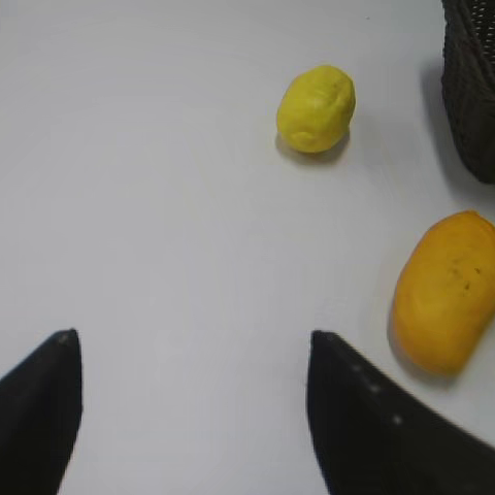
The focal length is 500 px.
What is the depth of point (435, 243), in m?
0.362
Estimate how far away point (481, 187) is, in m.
0.445
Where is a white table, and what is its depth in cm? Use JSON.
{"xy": [132, 206], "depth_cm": 45.2}
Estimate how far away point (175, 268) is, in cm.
41.5
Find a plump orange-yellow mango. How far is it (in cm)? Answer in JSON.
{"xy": [451, 290], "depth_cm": 33.4}
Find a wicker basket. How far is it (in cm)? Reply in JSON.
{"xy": [481, 87], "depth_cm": 38.3}
